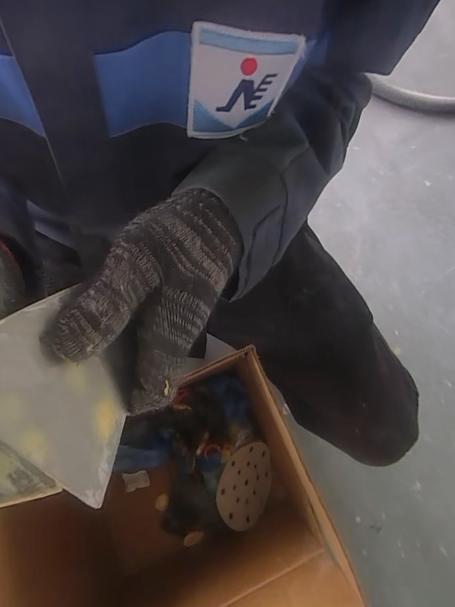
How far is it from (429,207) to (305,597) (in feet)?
2.910

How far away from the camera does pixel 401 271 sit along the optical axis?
79.6cm

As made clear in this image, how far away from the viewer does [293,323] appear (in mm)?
409

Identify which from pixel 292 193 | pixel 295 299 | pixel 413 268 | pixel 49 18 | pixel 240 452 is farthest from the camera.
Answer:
pixel 413 268

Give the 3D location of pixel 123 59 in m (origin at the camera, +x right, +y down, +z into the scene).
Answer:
(-0.054, -0.127, 0.174)

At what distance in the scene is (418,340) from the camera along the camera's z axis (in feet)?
2.422

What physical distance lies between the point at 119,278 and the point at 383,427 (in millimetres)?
398

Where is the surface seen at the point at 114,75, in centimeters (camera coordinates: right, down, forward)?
(-6.0, -12.2, 17.9)

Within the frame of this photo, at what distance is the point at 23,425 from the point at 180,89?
0.198m

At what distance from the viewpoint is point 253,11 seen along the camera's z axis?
0.568ft

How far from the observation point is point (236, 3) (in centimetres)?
17.0

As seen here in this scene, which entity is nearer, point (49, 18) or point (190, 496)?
point (49, 18)

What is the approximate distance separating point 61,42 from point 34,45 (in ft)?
0.039

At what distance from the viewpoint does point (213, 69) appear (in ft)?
0.638

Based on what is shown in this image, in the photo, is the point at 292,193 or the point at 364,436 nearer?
the point at 292,193

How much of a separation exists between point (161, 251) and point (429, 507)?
2.526 feet

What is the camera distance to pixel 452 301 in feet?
2.540

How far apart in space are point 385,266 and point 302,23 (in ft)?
2.325

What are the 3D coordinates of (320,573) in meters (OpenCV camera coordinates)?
(0.107, 0.309, 0.384)

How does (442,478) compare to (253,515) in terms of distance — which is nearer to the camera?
(253,515)

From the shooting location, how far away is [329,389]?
16.41 inches

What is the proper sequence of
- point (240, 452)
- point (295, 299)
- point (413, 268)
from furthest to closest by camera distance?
1. point (413, 268)
2. point (240, 452)
3. point (295, 299)

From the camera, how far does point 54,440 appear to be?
143mm
